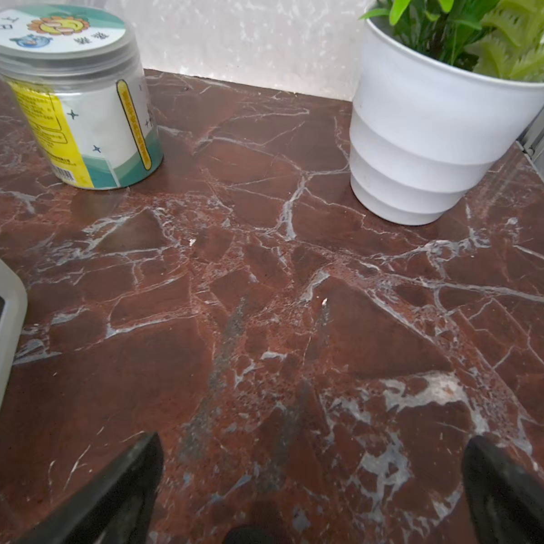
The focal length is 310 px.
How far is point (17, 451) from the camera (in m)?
0.135
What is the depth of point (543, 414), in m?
0.182
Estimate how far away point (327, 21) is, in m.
0.354
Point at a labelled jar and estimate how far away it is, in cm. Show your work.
Location: (73, 94)
Opposite edges: (27, 120), (138, 53)
Size in the image = √((138 - 27)² + (120 - 53)²) = 130 px
True size ≈ 8.1 cm
Depth = focal length × true size / size in the image = 310 × 8.1 / 130 = 19.3 cm
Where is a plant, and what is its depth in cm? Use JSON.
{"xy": [426, 141], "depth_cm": 19.0}
